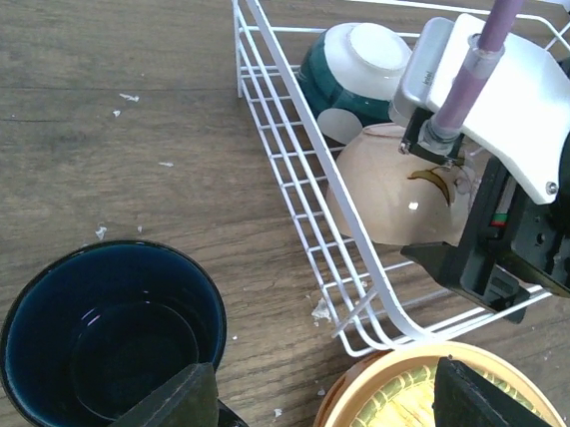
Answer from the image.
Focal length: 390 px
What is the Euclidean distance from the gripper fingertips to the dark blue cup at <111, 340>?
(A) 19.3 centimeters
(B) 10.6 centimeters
(A)
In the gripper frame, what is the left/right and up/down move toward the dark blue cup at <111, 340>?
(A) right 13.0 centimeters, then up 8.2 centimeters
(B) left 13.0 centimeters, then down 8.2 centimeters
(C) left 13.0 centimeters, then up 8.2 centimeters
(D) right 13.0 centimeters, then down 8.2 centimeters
(B)
